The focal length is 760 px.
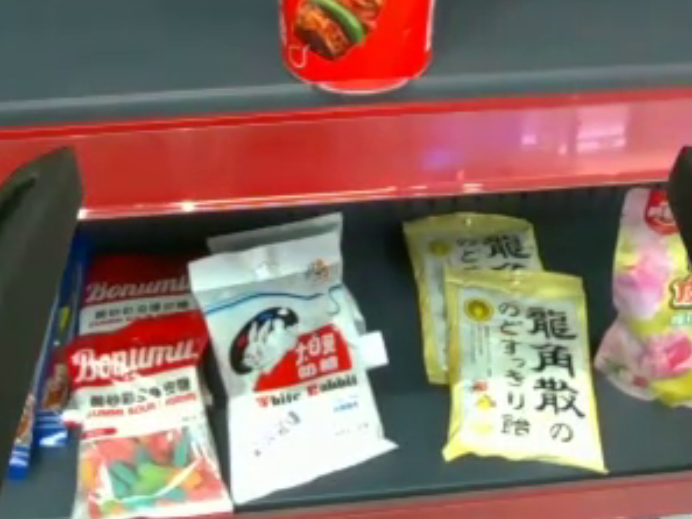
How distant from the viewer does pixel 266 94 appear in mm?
315

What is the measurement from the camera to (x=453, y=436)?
664 mm

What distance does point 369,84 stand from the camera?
306 millimetres

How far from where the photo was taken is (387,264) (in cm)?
79.4

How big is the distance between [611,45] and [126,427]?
490 mm

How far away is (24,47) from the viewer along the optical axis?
13.38 inches

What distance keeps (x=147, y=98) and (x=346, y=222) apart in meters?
0.515

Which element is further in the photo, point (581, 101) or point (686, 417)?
point (686, 417)

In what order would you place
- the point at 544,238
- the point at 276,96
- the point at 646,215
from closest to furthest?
the point at 276,96 < the point at 646,215 < the point at 544,238

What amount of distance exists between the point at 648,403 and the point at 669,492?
7.4 cm

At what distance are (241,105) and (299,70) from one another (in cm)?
2.8

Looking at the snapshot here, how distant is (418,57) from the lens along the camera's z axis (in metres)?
0.305

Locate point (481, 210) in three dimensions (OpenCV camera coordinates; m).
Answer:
(0.142, -0.053, 0.826)

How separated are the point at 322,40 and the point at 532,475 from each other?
47.7 cm

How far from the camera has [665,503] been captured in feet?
2.263

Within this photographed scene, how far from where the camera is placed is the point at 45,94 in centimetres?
31.4

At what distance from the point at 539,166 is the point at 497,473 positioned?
38.7 cm

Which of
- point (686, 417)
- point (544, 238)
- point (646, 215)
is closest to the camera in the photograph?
point (646, 215)

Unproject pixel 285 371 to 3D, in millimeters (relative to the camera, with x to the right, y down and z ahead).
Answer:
(-54, 95, 672)

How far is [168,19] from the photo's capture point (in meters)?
0.355

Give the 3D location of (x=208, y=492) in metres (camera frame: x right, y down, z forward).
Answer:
(-0.113, 0.189, 0.639)

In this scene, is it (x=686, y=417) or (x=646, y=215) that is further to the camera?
(x=686, y=417)

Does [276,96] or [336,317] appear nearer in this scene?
[276,96]
